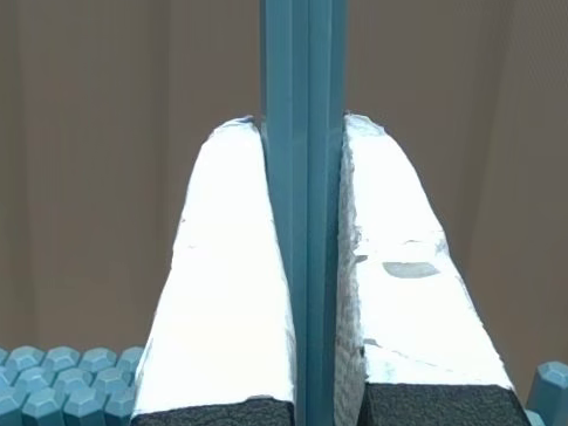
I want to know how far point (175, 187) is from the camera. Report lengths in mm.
386

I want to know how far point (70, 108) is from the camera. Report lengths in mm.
371

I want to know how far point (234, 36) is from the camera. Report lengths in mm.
353

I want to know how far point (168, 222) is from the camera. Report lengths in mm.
394

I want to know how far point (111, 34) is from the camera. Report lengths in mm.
355

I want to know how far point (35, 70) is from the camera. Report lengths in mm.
363

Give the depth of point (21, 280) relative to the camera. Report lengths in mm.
412

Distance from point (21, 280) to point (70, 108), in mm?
105

